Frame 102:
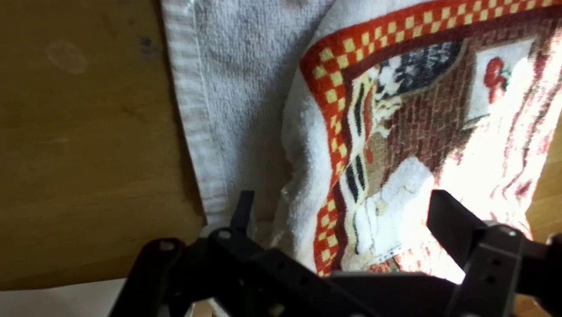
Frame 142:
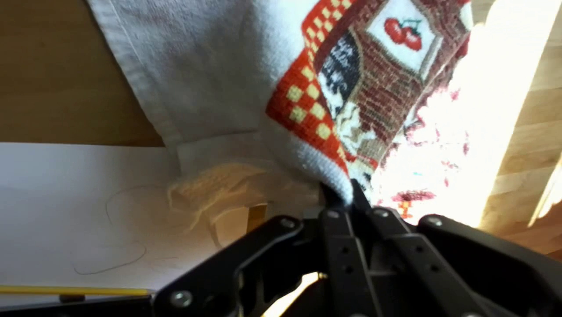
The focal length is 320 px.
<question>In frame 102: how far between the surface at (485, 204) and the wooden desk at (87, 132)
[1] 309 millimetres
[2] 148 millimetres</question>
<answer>1</answer>
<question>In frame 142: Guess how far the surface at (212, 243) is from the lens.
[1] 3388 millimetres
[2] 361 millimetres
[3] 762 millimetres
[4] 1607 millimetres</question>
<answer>2</answer>
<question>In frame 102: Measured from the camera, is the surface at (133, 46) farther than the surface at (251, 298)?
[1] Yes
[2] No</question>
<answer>1</answer>
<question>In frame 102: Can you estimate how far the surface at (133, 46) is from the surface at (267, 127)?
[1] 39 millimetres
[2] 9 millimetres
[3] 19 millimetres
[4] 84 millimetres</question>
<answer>4</answer>
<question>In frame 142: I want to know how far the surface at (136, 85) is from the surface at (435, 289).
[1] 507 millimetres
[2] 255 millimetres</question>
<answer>2</answer>
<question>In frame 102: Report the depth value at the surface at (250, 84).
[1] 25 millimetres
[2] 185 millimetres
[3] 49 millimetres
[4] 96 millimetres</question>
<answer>2</answer>
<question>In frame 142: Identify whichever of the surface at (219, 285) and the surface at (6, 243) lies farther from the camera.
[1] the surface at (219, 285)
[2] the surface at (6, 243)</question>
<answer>2</answer>
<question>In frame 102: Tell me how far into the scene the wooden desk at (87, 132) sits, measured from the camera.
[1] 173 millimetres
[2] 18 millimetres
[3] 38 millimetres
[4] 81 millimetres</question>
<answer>1</answer>
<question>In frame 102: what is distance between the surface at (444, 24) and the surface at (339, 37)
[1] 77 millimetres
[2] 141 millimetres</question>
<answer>1</answer>
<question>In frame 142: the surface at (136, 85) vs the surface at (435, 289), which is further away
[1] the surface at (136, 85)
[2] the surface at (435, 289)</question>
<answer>1</answer>
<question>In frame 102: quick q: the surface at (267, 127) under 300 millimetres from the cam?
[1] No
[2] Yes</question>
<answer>2</answer>
